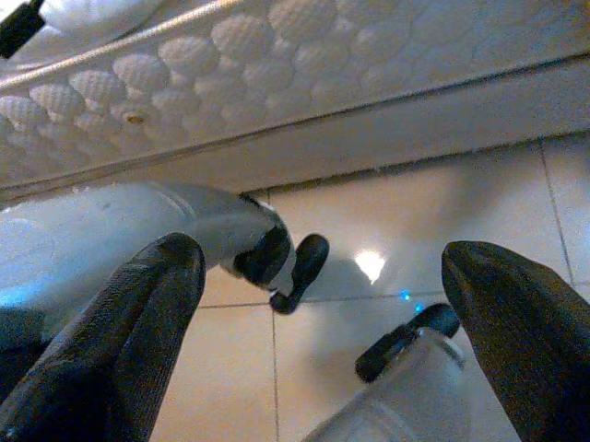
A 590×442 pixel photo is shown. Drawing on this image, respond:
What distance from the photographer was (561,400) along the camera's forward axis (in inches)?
2.45

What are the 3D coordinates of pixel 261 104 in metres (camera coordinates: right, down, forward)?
(-0.041, -0.145, 0.474)

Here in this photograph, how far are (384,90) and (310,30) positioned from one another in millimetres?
136

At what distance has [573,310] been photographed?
0.065 metres

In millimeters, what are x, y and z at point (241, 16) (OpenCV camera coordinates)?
(-48, -188, 346)

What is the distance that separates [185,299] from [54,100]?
1.618 feet

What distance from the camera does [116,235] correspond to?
0.226 m

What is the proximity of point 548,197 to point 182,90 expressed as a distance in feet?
1.931

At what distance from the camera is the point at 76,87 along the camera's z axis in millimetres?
441

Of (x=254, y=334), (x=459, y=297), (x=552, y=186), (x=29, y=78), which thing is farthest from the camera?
(x=254, y=334)

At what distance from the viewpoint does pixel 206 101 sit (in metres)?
0.469

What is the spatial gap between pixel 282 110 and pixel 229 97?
7.2 cm

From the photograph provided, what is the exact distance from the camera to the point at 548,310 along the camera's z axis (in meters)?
0.066

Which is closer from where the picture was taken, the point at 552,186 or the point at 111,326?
the point at 111,326

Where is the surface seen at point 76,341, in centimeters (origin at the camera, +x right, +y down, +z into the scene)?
(-3.6, 2.0, 6.1)

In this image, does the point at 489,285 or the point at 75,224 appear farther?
the point at 75,224

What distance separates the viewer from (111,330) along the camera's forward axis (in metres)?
0.063

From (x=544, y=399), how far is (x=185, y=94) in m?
0.463

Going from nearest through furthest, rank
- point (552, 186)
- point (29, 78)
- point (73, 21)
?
point (73, 21) → point (29, 78) → point (552, 186)

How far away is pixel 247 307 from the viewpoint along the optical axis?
750mm

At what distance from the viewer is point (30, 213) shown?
0.692 ft

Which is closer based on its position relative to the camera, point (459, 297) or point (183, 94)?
point (459, 297)

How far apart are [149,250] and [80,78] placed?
0.437 m
